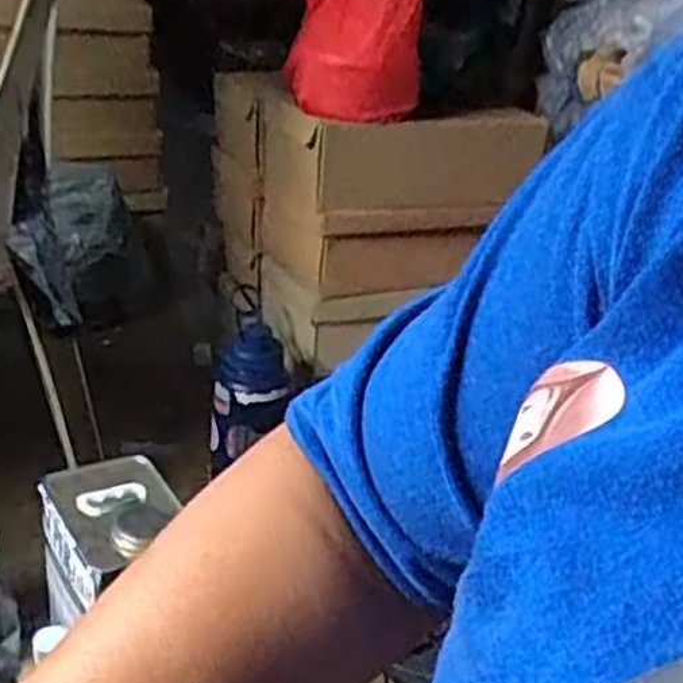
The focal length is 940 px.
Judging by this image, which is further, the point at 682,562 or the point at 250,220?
the point at 250,220

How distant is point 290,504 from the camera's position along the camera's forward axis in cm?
32.2

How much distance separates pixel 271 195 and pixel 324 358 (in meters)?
0.23

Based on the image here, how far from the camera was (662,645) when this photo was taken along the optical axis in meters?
0.16

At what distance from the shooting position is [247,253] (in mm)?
1310

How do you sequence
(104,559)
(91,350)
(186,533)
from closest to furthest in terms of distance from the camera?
(186,533) < (104,559) < (91,350)

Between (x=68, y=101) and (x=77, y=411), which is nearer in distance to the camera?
(x=77, y=411)

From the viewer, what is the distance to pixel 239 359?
107.7 cm

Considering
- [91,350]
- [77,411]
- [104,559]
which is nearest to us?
[104,559]

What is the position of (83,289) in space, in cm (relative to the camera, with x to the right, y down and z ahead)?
(-42.0, -8.3, 155.0)

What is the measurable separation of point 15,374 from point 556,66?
37.51 inches

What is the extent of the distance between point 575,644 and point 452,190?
1030 mm

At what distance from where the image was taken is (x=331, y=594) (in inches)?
12.26

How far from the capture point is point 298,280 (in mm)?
1196

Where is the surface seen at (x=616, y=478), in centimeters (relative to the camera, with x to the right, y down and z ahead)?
(5.5, 2.7, 18.6)

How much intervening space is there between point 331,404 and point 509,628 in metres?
0.15

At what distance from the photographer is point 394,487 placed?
301mm

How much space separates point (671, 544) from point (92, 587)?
70.8cm

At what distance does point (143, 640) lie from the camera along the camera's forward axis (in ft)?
0.94

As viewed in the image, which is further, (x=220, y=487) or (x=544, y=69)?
(x=544, y=69)

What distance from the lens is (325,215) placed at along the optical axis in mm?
1099

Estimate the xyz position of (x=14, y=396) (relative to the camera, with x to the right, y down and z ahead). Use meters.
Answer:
(-0.531, 0.090, 1.541)

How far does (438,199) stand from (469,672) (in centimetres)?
100.1
